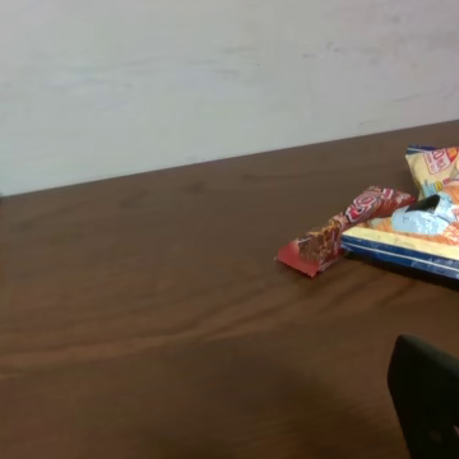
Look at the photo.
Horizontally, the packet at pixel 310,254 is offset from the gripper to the right.
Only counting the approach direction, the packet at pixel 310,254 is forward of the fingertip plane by 0.253 m.
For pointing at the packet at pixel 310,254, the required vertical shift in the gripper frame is down.
